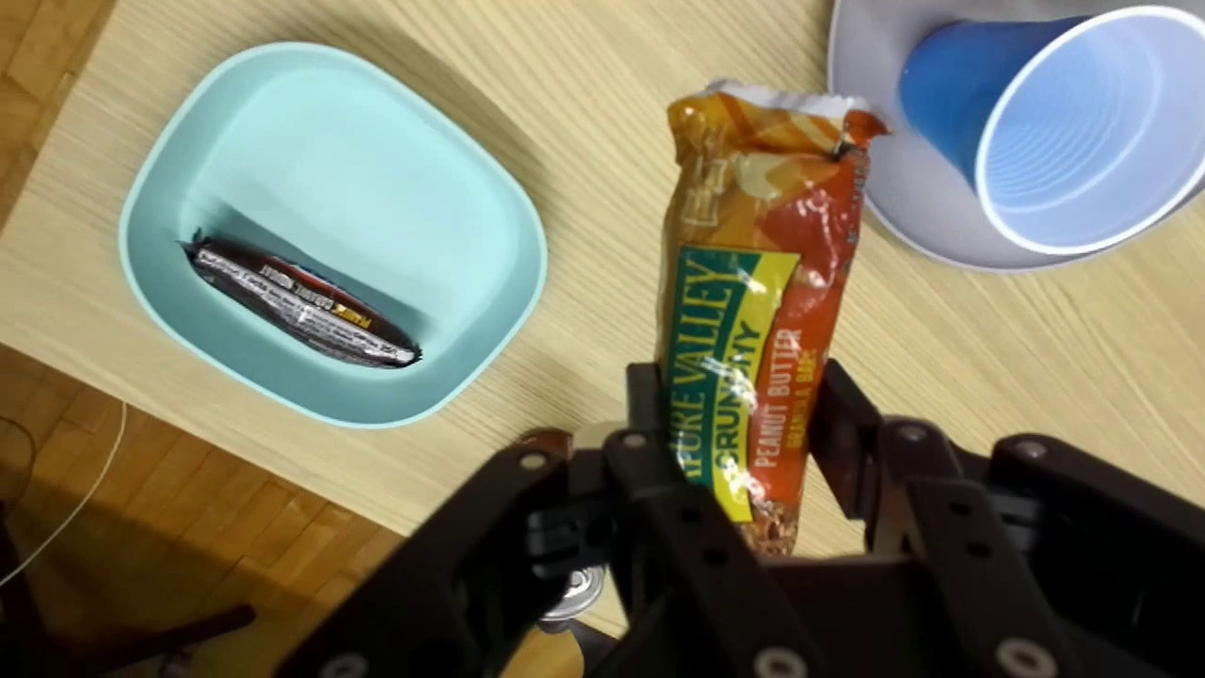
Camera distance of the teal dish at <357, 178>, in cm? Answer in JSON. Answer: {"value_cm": 35.6}
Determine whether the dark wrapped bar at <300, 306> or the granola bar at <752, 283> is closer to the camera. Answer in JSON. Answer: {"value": "granola bar"}
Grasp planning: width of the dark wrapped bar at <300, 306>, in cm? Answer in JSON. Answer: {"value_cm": 3.3}
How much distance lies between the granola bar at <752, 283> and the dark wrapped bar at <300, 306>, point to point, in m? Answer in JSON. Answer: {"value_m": 0.291}
